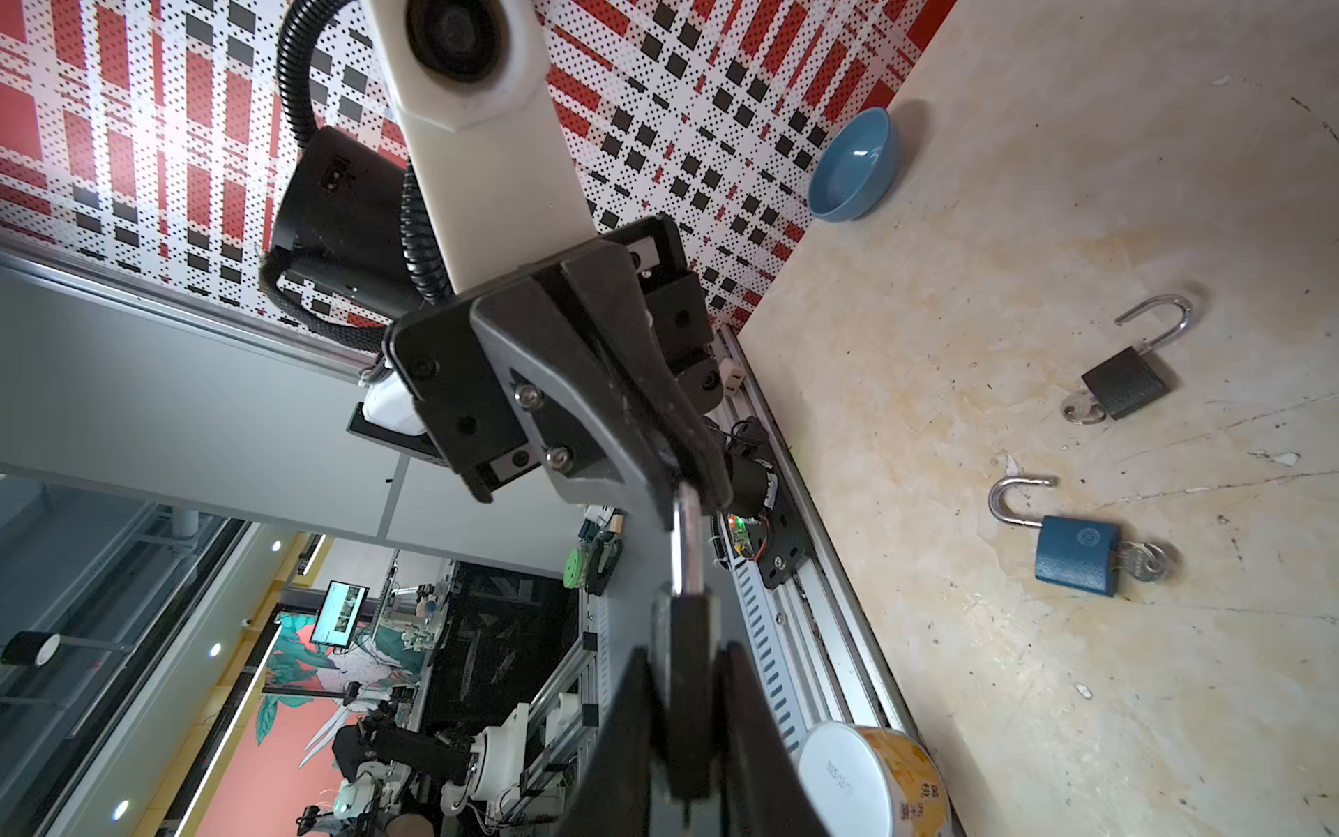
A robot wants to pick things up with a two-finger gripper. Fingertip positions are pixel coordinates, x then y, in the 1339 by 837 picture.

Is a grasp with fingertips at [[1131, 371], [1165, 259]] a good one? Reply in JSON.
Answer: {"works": false, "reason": "blocked"}

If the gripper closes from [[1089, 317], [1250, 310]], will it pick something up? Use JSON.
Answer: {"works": true}

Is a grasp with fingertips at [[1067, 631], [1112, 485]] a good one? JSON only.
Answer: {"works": true}

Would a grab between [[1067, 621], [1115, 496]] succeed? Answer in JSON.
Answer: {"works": true}

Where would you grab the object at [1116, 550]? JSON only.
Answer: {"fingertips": [[1095, 619], [1109, 506]]}

